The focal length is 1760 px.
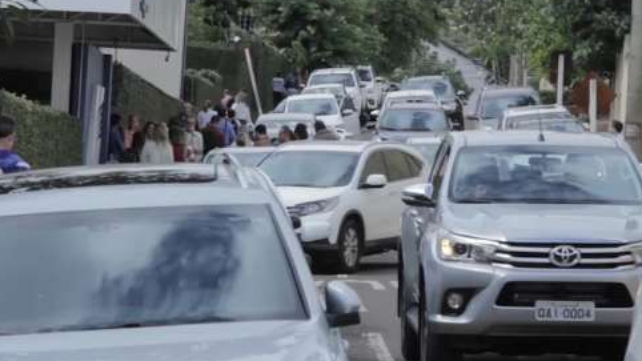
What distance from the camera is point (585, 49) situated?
4684 centimetres

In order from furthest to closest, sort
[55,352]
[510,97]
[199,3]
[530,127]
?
1. [199,3]
2. [510,97]
3. [530,127]
4. [55,352]

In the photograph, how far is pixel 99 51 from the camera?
105 ft

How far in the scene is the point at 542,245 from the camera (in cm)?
1224

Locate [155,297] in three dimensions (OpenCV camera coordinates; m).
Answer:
(-0.70, 0.49, 7.45)

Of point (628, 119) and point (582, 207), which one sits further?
point (628, 119)

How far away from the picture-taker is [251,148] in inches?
1042

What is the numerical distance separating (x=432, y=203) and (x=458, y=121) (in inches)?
1633

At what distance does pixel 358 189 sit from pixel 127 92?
1396 centimetres

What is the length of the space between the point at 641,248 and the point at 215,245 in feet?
17.5

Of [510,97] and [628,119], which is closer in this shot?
[628,119]

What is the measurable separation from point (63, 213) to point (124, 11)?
56.2 ft

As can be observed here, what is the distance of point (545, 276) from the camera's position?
12.2 metres

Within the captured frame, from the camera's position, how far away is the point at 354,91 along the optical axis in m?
59.8

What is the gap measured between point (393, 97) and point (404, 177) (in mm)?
27719

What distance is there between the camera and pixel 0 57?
36461 millimetres

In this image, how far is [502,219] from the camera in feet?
41.4

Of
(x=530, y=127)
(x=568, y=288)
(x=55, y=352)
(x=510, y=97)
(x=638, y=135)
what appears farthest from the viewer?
(x=510, y=97)

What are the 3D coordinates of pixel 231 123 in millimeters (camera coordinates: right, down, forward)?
(-1920, -1223, 37753)

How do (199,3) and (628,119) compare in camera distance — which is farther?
(199,3)

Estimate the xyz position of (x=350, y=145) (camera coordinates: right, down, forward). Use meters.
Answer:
(0.42, -0.48, 24.61)

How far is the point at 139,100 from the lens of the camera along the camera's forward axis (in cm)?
3883

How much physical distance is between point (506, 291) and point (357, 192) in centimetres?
1145
